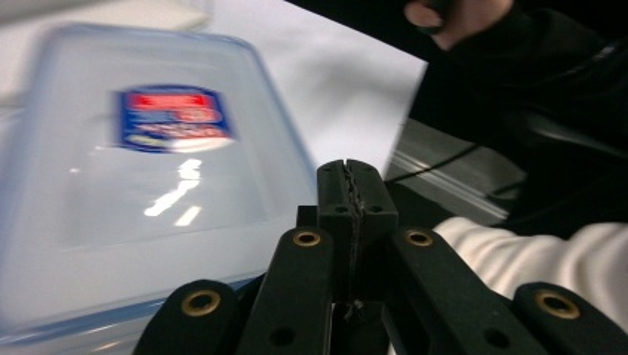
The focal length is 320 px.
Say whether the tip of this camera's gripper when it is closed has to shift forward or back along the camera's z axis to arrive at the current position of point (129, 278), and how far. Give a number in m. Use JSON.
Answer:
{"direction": "forward", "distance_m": 0.052}

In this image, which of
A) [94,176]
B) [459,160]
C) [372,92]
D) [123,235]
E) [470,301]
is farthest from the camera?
[459,160]

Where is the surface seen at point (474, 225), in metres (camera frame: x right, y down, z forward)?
(0.150, 0.045, 0.300)

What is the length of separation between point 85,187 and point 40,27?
0.607 feet

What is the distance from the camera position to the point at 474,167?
1.338 m

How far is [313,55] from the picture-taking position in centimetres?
40.5

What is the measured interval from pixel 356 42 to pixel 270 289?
47.5 cm

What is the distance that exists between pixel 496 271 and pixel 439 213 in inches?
3.65

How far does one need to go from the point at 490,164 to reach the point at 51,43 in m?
1.484

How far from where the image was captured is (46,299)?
150 mm

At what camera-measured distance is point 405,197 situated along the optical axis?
1.106 feet

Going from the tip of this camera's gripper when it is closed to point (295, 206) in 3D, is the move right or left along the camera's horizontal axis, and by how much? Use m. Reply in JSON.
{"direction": "left", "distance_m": 0.023}

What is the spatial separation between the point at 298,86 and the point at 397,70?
17.0cm

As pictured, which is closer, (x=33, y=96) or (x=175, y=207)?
(x=175, y=207)

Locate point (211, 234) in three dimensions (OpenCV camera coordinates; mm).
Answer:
(-63, 35, 196)

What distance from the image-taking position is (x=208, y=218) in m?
0.203

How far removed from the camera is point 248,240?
19.9 cm

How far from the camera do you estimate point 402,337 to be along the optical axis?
70 millimetres

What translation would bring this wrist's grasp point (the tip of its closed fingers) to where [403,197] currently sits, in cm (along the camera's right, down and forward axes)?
(8.4, 1.3, 22.3)

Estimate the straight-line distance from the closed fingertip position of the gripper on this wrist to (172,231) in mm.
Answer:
124

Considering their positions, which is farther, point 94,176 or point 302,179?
point 302,179

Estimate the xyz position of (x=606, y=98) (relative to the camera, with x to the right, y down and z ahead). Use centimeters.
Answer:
(27.1, -7.4, 29.6)

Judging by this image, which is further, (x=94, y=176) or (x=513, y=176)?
(x=513, y=176)

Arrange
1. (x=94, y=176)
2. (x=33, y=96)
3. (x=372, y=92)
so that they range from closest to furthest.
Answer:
(x=94, y=176) < (x=33, y=96) < (x=372, y=92)

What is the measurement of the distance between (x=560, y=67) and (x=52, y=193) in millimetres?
413

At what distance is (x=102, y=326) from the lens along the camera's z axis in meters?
0.149

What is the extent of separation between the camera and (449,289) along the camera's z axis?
0.190ft
